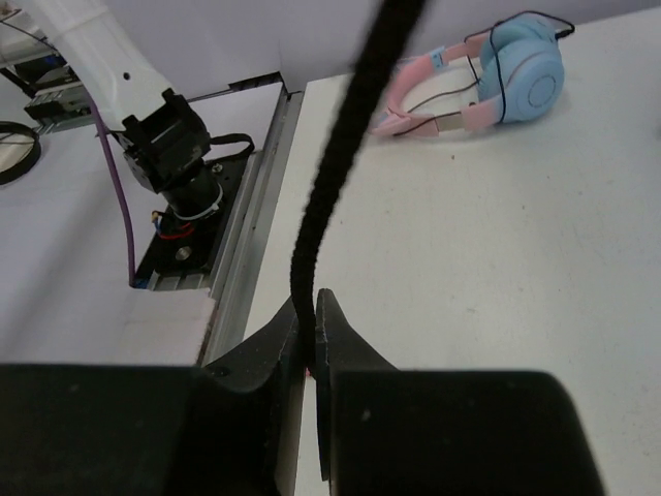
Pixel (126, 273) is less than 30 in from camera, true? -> yes
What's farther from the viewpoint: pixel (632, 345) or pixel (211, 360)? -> Probably pixel (211, 360).
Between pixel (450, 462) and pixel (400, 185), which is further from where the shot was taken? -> Pixel (400, 185) is further.
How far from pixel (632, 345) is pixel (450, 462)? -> They're about 12.9 in apart.
